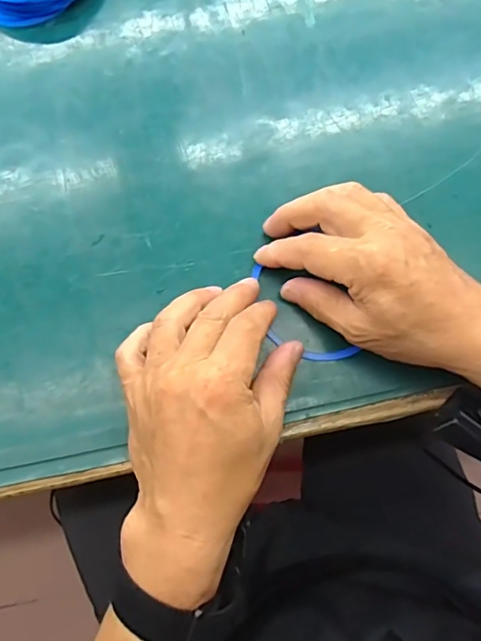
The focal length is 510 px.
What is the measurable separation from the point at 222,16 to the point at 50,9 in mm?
131

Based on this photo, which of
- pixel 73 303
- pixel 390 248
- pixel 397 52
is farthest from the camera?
pixel 397 52

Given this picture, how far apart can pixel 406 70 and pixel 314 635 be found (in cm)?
42.1

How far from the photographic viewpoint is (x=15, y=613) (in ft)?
3.335

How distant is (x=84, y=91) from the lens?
14.59 inches

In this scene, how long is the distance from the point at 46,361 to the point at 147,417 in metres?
0.091

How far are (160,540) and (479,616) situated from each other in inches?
11.75

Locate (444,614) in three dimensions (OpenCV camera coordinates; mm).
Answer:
(155, 224, 405)

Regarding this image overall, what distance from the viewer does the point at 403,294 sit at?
28.5cm

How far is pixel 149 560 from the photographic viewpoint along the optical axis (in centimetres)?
28.0

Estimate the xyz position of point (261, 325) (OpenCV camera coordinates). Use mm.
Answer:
(12, 3, 306)

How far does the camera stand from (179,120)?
0.371 m

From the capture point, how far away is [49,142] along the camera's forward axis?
1.192 ft

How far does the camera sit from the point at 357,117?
0.376m

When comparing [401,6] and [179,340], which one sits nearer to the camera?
[179,340]

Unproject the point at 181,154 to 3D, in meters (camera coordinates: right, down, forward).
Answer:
(-0.043, -0.120, 0.365)

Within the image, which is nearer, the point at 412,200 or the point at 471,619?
the point at 412,200

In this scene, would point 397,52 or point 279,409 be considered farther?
point 397,52

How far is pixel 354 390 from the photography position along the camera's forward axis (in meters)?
0.342

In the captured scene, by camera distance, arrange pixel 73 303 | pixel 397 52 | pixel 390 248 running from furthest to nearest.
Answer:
pixel 397 52 > pixel 73 303 > pixel 390 248

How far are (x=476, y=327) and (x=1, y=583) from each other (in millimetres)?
1091

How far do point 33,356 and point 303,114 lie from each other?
10.16 inches

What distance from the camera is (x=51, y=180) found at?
1.176 feet
